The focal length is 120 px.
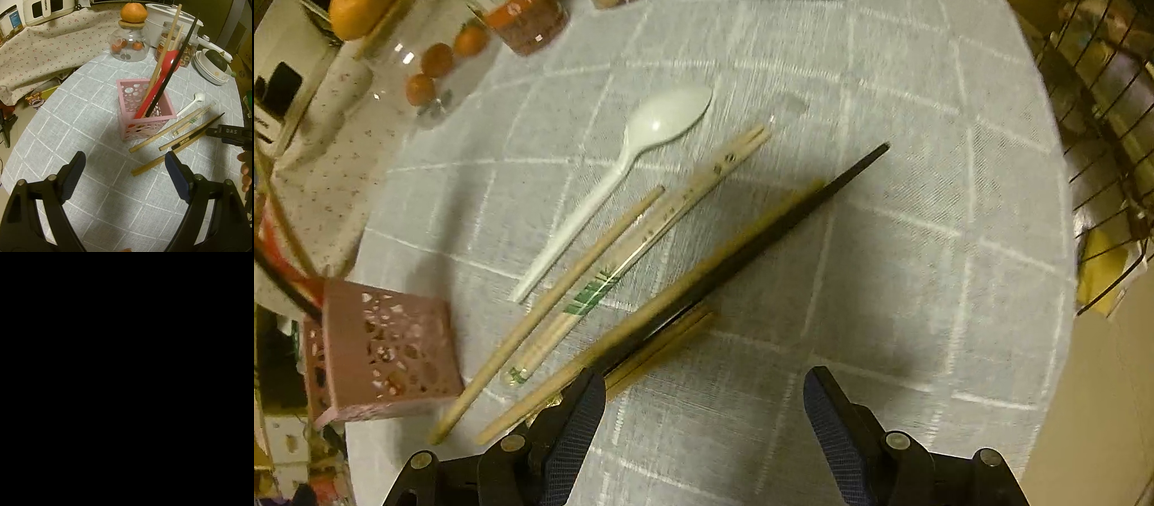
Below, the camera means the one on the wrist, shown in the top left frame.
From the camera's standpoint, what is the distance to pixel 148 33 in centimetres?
34.7

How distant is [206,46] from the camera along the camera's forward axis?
0.33 meters

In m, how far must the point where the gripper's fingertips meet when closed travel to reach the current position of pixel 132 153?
0.11

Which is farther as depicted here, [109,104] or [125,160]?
[109,104]

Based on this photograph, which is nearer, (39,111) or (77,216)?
(77,216)

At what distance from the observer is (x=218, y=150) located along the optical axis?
0.24 meters

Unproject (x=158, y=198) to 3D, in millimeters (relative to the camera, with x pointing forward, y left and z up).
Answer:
(199, -64, -145)

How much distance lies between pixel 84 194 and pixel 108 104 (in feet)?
0.68

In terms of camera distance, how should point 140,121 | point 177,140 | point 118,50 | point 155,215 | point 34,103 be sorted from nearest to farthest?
point 140,121 → point 155,215 → point 177,140 → point 118,50 → point 34,103

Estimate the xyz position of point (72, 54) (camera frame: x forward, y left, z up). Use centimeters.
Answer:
(43.2, 24.5, 32.4)

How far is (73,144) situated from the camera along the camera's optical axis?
0.758 feet

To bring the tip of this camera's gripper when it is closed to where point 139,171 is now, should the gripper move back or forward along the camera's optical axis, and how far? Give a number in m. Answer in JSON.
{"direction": "forward", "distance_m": 0.086}

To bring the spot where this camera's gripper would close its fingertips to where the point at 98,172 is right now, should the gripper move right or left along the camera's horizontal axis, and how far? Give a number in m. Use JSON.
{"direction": "left", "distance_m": 0.051}

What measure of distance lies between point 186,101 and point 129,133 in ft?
0.68

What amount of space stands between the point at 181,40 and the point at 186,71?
0.11 meters

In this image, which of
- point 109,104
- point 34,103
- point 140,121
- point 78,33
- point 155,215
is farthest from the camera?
point 34,103

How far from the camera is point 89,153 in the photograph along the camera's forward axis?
0.23 m

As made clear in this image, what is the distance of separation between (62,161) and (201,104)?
39.3 centimetres

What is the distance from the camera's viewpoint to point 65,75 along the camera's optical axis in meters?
0.52

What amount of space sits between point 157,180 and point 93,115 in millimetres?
195

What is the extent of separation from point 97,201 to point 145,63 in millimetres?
401

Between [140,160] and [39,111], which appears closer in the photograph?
[140,160]

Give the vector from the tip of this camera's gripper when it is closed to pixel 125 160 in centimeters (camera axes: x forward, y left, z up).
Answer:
(9.6, 0.0, -3.7)

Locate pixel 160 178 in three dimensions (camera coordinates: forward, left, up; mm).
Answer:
(216, -68, -106)

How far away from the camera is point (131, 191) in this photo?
0.20 meters

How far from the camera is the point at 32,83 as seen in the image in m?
0.41

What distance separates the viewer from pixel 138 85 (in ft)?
0.61
